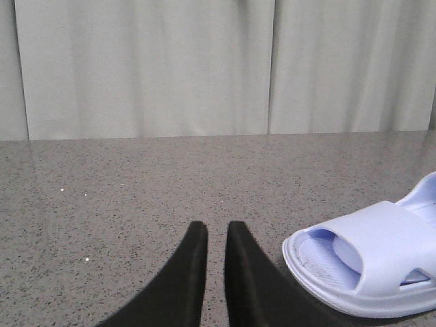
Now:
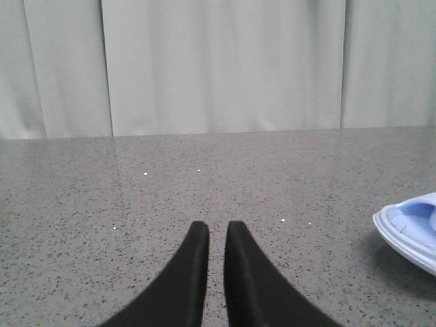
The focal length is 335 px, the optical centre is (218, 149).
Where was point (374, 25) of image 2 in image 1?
[299, 37]
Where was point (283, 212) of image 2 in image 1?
hidden
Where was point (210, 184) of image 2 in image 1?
[133, 202]
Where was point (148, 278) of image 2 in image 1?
[54, 324]
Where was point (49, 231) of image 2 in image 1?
out of view
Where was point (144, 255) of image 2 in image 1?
[52, 295]
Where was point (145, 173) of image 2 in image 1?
[62, 189]
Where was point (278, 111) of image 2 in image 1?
[208, 116]
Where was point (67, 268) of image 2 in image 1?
out of view
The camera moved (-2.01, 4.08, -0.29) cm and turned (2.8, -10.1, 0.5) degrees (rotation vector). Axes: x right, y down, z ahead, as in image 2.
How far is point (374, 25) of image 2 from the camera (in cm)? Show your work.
Match in image 1: (299, 37)
Lens distortion: small
Corrected for the turn = (299, 37) rotated by (-2.8, 10.1, -0.5) degrees = (362, 48)
Disparity in y = 48 − 25 = 23 px
Pixels from centre = 48 − 149 = -101 px
Depth = (focal length × move down − pixels from centre × move ahead) ÷ disparity = (335 × 4.08 − (-101) × (-0.29)) ÷ 23 = (1366.8 − 29.29) ÷ 23 = 1337.51 ÷ 23 = 58.2 cm
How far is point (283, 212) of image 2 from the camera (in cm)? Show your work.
Match in image 1: hidden, so can't triangulate
Depth by eye ≈ 34.9 cm
